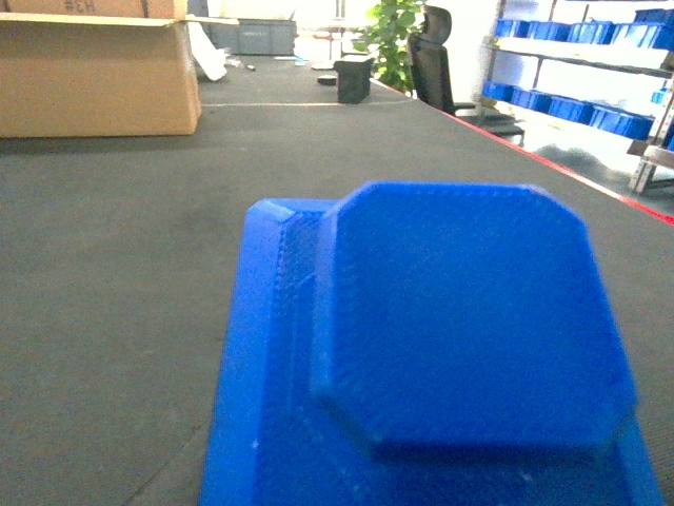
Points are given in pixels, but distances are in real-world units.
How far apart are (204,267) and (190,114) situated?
2.061 ft

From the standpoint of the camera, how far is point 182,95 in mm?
977

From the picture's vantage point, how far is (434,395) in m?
0.059

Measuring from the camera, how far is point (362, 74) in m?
1.428

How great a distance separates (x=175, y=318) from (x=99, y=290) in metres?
0.111

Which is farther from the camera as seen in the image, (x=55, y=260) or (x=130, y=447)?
(x=55, y=260)

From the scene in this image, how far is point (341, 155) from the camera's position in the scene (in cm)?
94.9

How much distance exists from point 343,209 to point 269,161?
2.833 ft

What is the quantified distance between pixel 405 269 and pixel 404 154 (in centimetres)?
95.0

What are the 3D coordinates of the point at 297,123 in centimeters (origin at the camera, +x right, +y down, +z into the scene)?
(-13.4, -38.5, 116.8)

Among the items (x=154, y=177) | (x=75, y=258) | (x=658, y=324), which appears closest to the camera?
(x=658, y=324)

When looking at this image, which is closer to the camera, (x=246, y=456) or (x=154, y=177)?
(x=246, y=456)

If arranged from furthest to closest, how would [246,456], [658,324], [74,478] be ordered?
1. [658,324]
2. [74,478]
3. [246,456]

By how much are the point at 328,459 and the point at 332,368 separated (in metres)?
0.014

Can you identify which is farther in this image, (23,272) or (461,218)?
(23,272)

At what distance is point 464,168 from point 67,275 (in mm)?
746

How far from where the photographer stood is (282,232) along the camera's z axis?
8.1 cm

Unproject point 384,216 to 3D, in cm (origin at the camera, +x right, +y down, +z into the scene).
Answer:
(0.6, -0.8, 6.9)

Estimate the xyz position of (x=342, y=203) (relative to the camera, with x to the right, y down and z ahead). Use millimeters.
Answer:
(-1, -10, 70)

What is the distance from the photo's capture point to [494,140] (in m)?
1.096

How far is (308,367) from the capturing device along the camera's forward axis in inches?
2.64

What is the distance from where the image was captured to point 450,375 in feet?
0.198

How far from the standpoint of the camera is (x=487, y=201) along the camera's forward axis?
0.074m
